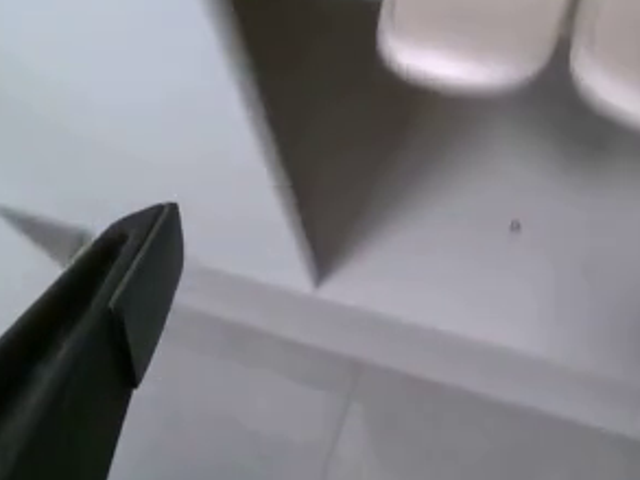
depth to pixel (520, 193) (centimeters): 49
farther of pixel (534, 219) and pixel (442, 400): pixel (442, 400)
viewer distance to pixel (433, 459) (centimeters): 58
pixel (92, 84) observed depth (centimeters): 33
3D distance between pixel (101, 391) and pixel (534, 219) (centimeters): 42
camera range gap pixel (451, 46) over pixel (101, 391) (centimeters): 17
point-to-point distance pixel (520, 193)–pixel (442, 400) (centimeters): 20
